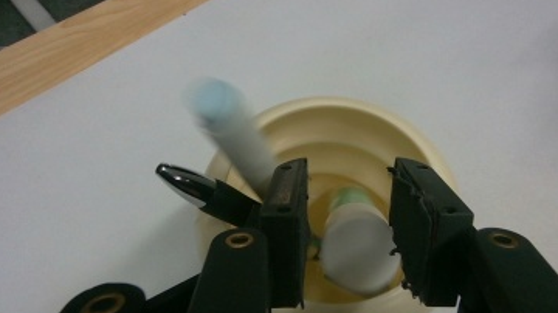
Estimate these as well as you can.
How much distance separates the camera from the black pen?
0.103m

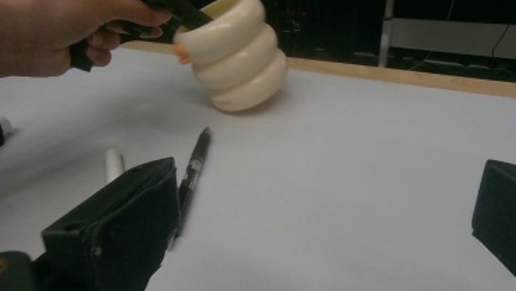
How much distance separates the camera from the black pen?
0.246m

